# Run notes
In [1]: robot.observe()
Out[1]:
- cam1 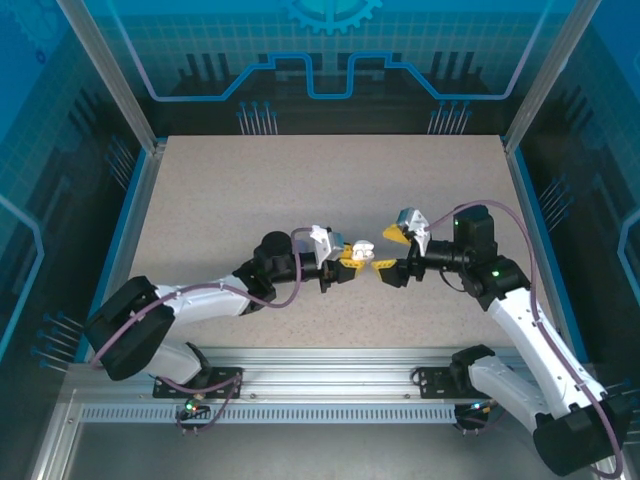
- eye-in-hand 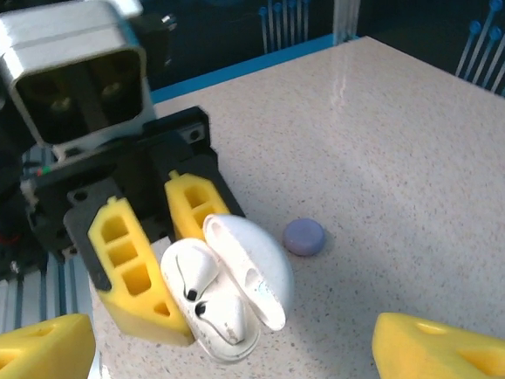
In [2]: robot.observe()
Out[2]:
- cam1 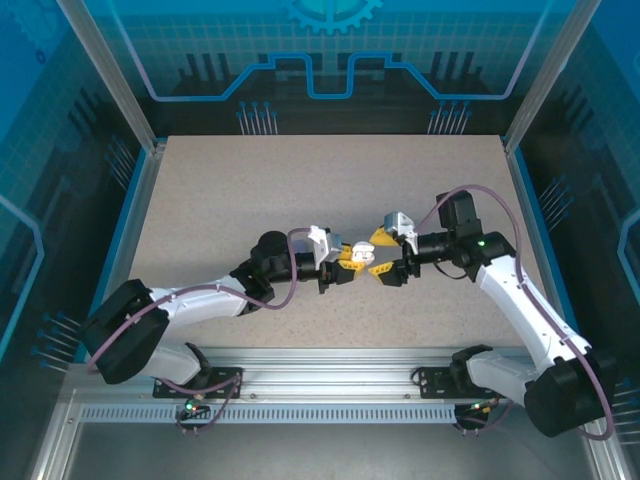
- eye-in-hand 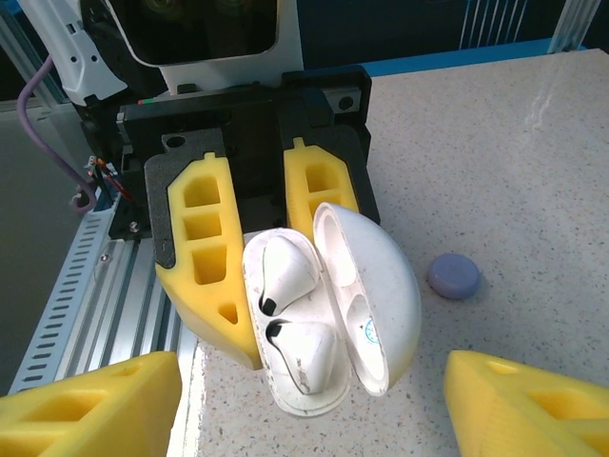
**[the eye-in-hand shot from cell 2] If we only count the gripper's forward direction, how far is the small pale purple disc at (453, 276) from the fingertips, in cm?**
23.7 cm ahead.

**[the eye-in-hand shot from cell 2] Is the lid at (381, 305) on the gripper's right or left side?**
Right, judging by the image.

